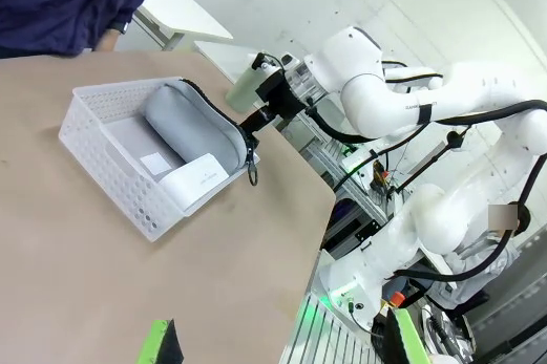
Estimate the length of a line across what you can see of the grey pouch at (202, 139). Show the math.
True size ≈ 10.0 cm
Edge pixels: (183, 159), (226, 116)
Apparent size = √((226 − 183)² + (159 − 116)²) = 61 px
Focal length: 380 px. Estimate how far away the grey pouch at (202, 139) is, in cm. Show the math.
Depth = focal length × true size ÷ apparent size = 380 × 10.0 ÷ 61 = 62.3 cm
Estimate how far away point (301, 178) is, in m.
0.992
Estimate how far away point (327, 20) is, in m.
2.701
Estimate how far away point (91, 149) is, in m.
0.440
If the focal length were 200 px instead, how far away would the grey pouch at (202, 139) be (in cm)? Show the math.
Depth = focal length × true size ÷ apparent size = 200 × 10.0 ÷ 61 = 32.8 cm
